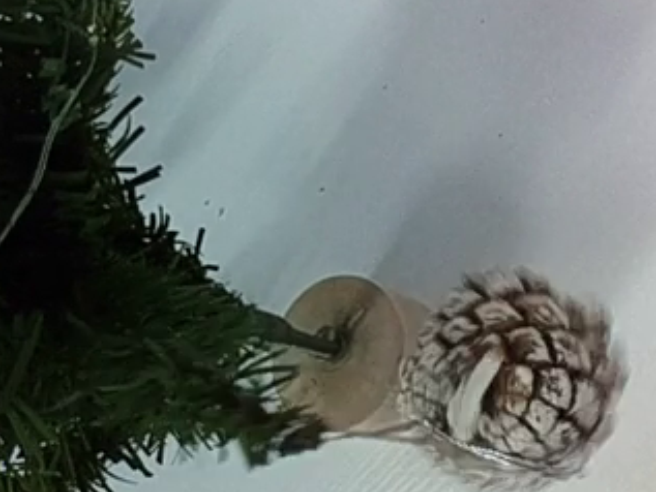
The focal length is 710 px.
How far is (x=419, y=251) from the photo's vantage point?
0.37 metres

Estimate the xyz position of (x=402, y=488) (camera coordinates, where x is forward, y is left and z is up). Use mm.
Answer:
(337, -39, -119)

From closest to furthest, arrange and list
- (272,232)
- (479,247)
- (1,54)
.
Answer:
(1,54) < (479,247) < (272,232)

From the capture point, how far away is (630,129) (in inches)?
12.51

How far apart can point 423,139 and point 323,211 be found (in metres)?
0.07

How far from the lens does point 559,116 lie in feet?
1.12

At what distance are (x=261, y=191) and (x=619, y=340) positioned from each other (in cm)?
24.4

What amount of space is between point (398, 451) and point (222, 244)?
0.19 m

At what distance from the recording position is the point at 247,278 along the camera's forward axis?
439mm

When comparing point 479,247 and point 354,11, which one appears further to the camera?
point 354,11

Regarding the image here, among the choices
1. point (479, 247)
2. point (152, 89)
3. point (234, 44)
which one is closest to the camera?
point (479, 247)

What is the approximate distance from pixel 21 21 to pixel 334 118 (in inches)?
12.11

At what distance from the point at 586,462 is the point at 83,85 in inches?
9.99

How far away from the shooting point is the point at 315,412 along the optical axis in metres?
0.32

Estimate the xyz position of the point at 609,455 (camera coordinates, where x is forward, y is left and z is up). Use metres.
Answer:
(0.284, -0.123, -0.090)

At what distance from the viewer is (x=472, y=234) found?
356 mm

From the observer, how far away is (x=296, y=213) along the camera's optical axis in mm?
431

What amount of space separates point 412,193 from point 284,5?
0.19 metres

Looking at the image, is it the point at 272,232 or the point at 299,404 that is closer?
the point at 299,404

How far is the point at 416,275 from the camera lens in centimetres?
36.8

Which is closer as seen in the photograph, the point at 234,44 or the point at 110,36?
the point at 110,36

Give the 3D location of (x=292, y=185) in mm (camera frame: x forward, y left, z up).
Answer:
(438, 22, 38)

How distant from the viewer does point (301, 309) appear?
1.132 feet
